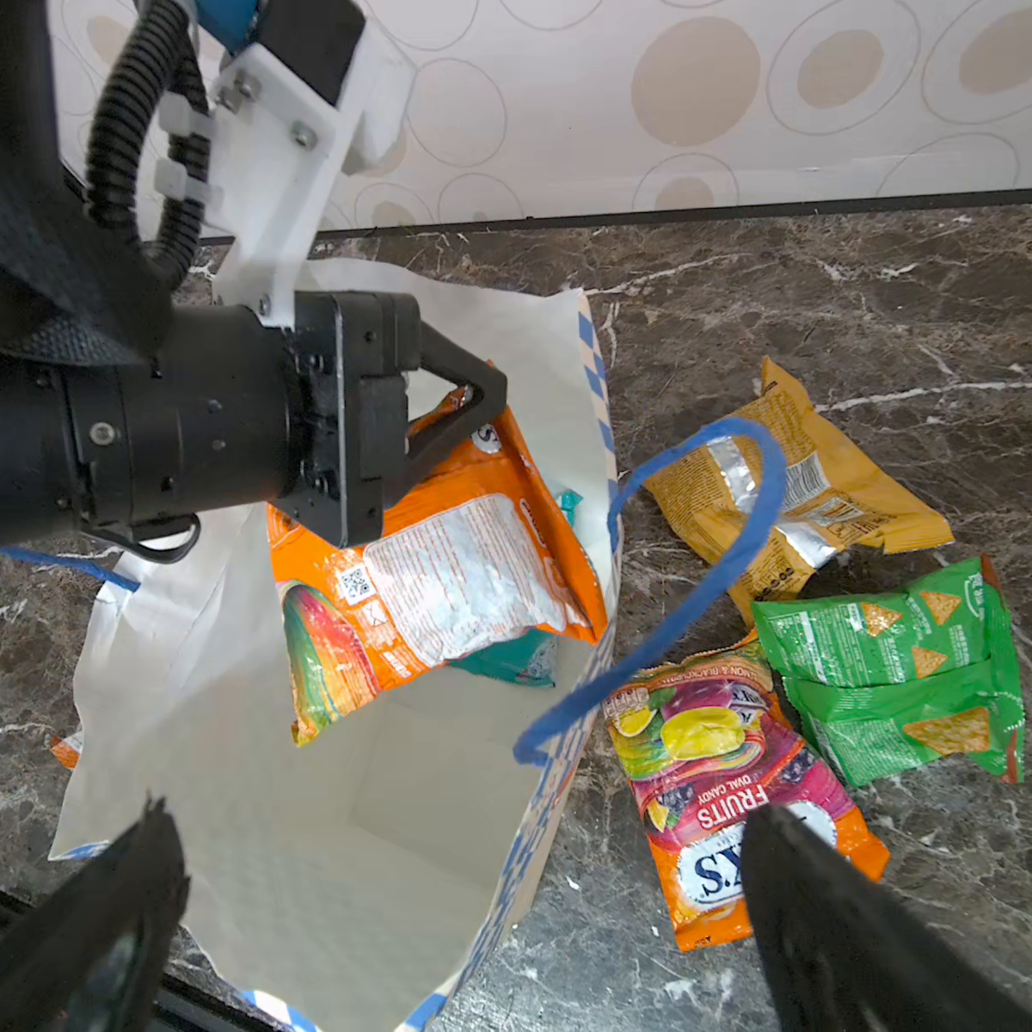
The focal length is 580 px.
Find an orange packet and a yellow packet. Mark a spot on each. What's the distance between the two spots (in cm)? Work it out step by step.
Orange packet: pixel (475, 571), depth ≈ 20.7 cm
Yellow packet: pixel (847, 506), depth ≈ 39.6 cm
Offset in the image plane ≈ 26.0 cm
Depth offset = 39.6 − 20.7 = 18.9 cm
Total distance = √(offset in the image plane² + depth offset²) = √(26.0² + 18.9²) = 32.1 cm
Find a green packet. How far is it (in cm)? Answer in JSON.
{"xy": [899, 668], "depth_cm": 34.3}
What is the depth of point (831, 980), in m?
0.074
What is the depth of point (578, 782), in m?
0.425
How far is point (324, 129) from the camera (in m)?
0.159
